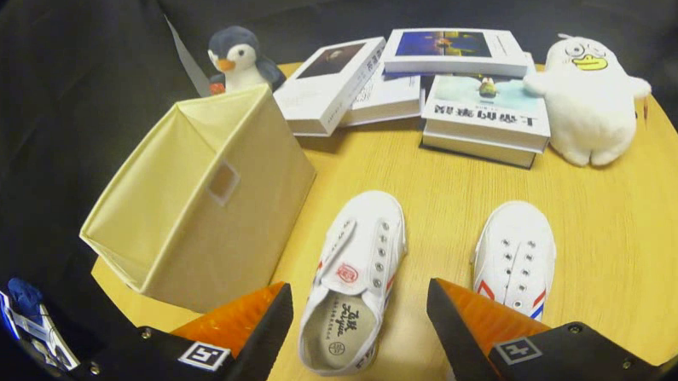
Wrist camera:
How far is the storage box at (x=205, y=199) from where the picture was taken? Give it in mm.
225 millimeters
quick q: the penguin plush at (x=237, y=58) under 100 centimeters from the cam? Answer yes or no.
Yes
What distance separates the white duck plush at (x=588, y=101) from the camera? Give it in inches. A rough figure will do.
9 inches
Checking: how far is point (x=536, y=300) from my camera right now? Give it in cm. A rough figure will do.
18 centimeters
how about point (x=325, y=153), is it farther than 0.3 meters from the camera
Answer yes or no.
Yes
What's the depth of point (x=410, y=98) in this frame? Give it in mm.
366 millimeters
